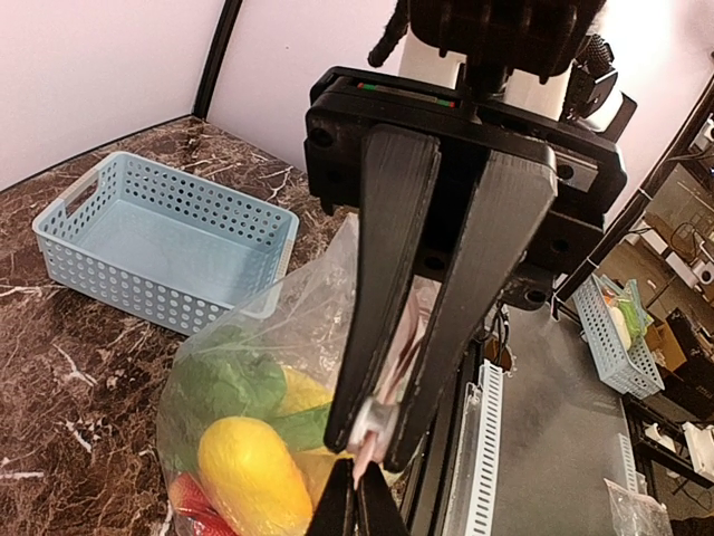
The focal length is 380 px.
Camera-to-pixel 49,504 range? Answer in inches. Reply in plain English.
Estimated at 8.5 inches.
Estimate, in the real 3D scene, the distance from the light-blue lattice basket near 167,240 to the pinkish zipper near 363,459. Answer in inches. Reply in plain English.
About 19.9 inches.
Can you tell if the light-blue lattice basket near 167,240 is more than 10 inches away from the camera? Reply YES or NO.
YES
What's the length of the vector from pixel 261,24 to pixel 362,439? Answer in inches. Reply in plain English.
Roughly 36.3 inches in a straight line.
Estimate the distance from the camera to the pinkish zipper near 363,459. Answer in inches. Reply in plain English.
I'd say 3.1 inches.
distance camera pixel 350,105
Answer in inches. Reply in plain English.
I'd estimate 3.9 inches.
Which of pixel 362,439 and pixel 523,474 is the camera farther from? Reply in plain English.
Pixel 523,474, by depth.
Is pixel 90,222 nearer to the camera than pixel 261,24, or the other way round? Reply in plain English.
Pixel 90,222 is the nearer one.
